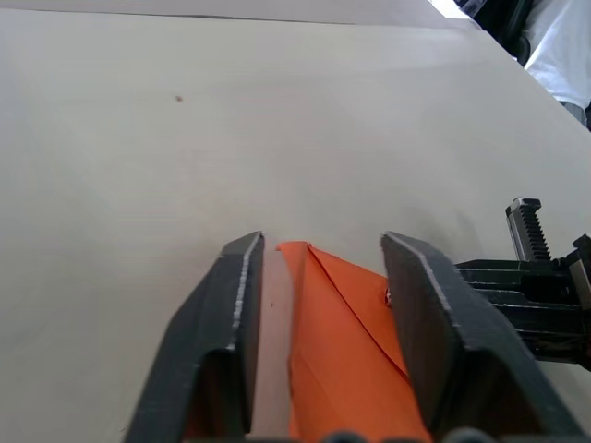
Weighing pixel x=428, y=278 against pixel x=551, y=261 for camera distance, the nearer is pixel x=428, y=278.
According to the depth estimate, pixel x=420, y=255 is eight centimetres from the camera.
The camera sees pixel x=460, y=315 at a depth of six centimetres.
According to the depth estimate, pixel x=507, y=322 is six centimetres from the camera.
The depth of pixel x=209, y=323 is six centimetres.
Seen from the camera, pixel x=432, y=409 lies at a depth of seven centimetres.
